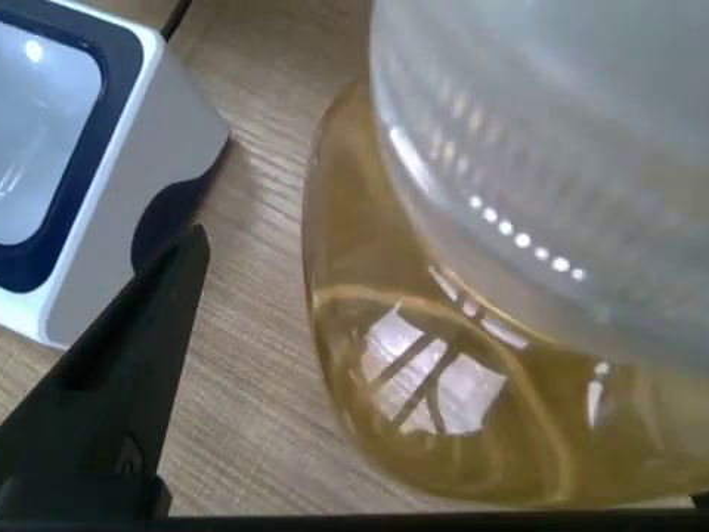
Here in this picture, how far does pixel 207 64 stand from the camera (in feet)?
0.721

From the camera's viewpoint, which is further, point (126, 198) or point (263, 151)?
point (263, 151)

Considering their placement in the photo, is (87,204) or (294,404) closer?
(87,204)

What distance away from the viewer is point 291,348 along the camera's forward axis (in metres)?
0.191

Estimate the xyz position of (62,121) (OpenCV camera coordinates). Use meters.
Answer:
(-0.091, -0.045, 0.150)

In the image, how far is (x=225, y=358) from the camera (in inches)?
7.58

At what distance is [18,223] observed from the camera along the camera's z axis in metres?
0.148

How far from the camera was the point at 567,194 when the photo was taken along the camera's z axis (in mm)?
203

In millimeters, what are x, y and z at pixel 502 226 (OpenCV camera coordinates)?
(63, -17, 203)

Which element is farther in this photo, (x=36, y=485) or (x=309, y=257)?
(x=309, y=257)

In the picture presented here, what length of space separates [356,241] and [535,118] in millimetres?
95

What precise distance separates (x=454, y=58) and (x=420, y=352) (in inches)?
5.10

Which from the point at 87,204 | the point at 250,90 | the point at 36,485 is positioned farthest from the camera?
the point at 250,90

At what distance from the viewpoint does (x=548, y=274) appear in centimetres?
20.0

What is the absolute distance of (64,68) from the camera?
0.152 metres

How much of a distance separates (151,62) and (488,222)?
138 millimetres

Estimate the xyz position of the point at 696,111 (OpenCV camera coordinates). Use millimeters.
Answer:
(143, -64, 199)

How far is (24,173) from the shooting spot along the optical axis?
0.150 metres

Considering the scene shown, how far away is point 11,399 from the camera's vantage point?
0.196 meters

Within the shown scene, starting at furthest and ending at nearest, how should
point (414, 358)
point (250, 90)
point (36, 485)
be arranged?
point (250, 90) > point (414, 358) > point (36, 485)

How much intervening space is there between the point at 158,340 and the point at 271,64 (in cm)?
16.7

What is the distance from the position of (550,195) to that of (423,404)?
0.337 ft

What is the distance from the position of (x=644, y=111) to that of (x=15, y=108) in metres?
0.237
